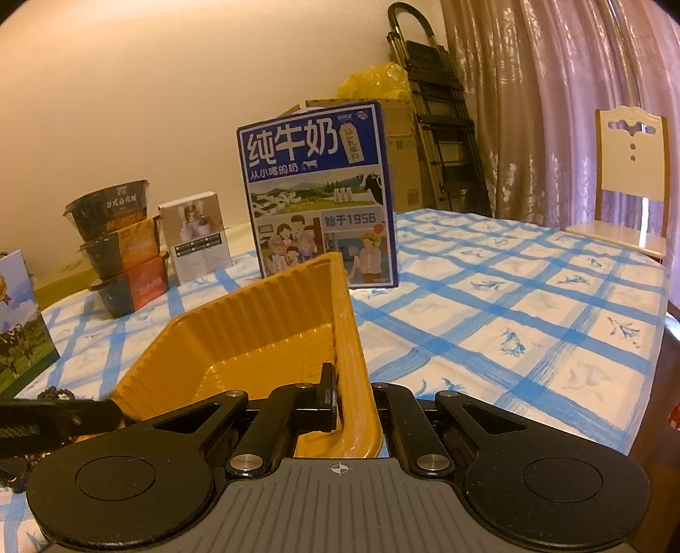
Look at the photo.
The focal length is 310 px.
the spot at pixel (217, 158) range from camera: 113.0 centimeters.
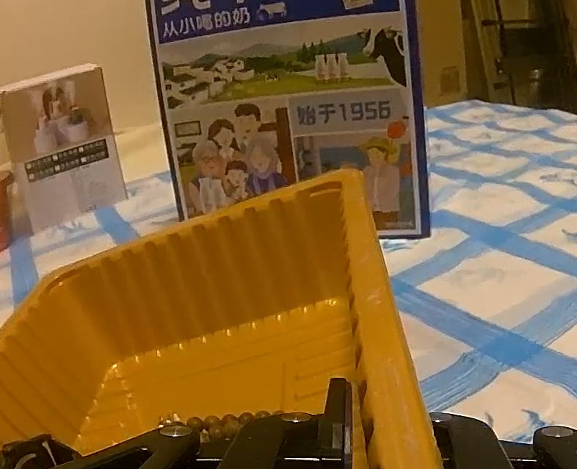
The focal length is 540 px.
the spot at pixel (190, 237) range from camera: 28.0 centimeters.
